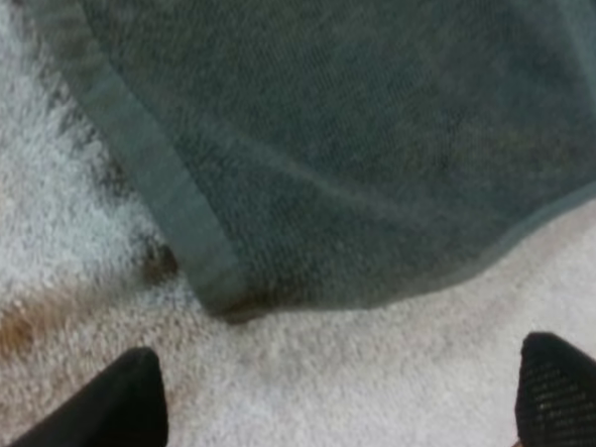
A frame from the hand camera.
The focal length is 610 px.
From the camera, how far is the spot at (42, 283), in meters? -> 0.170 meters
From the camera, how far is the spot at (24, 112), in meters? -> 0.169 meters
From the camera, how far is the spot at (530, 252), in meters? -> 0.272 meters
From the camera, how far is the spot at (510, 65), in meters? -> 0.264 meters
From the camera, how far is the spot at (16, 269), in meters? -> 0.167 meters
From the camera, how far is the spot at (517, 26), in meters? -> 0.263 meters
